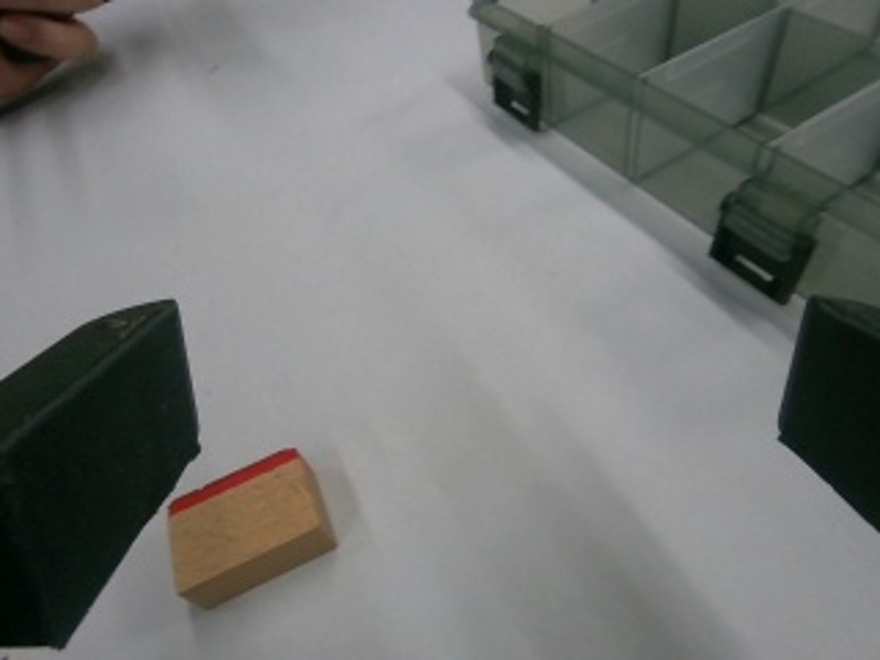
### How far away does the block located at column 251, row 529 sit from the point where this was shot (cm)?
14.0 centimetres.

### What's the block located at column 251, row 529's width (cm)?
3.7 centimetres.

